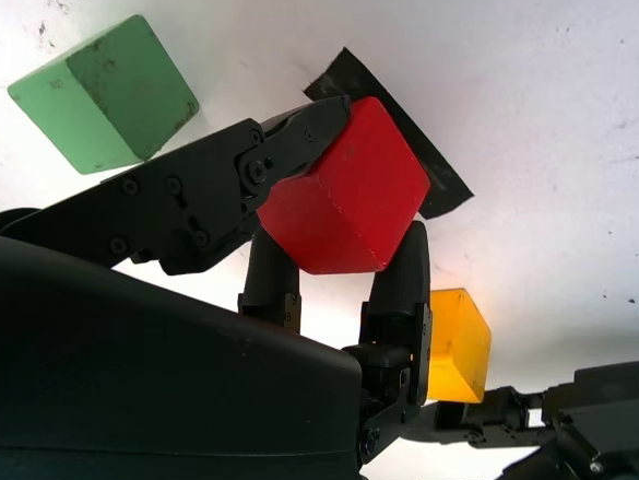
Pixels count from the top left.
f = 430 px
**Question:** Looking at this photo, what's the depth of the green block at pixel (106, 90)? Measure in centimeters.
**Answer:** 17.1

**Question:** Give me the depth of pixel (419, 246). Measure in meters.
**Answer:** 0.150

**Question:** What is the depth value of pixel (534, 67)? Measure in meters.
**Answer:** 0.141

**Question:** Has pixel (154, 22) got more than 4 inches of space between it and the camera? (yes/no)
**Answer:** yes

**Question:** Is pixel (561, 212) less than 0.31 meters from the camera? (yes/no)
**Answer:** yes

